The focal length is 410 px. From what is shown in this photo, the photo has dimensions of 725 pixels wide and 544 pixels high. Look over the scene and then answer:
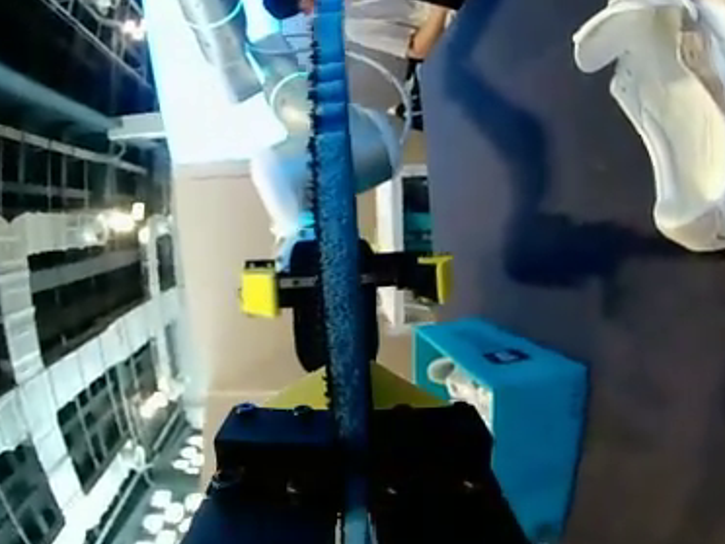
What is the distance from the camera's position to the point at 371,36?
1402 mm

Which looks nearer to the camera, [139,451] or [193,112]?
[193,112]

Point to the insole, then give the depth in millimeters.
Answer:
(336,215), 73 millimeters

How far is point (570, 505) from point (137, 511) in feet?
24.187

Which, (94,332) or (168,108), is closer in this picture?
(168,108)

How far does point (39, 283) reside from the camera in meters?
4.316

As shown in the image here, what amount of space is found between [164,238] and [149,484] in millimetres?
4520

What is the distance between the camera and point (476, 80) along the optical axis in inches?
27.85

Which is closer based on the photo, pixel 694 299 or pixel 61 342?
pixel 694 299

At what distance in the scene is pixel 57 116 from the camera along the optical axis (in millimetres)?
4393

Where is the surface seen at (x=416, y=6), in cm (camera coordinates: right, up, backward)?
(21.0, 99.2, -131.7)

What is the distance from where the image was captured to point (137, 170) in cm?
654.9

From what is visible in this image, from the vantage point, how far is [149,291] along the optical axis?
689.1 centimetres

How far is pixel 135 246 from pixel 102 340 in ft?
6.599

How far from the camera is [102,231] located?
5802 millimetres

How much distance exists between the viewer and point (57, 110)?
13.867 feet

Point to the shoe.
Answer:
[694, 82]

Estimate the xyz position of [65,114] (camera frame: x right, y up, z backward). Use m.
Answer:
(-4.270, 2.062, -4.436)

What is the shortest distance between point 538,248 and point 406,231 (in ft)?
4.549
